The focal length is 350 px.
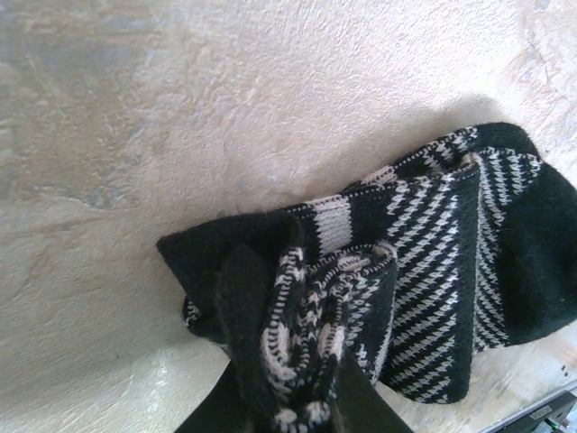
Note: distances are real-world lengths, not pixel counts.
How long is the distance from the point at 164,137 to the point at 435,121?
8.4cm

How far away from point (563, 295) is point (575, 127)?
82mm

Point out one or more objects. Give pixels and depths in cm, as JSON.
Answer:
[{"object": "small black-and-white striped fabric sock", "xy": [442, 271], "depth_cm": 9.9}]

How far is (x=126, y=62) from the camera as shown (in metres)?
0.06

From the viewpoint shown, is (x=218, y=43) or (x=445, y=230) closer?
(x=218, y=43)

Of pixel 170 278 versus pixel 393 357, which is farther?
pixel 393 357

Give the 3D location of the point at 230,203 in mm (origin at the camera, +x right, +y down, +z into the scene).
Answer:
(-13, -3, 86)

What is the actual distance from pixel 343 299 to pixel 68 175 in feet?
0.20

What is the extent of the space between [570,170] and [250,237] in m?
0.18

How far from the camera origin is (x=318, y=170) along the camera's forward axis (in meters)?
0.10

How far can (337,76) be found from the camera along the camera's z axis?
0.09m

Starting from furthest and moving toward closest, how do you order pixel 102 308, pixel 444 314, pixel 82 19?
pixel 444 314 > pixel 102 308 > pixel 82 19

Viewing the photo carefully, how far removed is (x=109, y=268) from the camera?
0.08 meters

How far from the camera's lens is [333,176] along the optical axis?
0.323 feet

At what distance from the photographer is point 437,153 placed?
0.337 ft

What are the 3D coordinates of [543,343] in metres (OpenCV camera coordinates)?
(0.205, 0.102, 0.276)

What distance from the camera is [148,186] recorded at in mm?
74

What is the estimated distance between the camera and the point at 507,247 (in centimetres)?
12.5
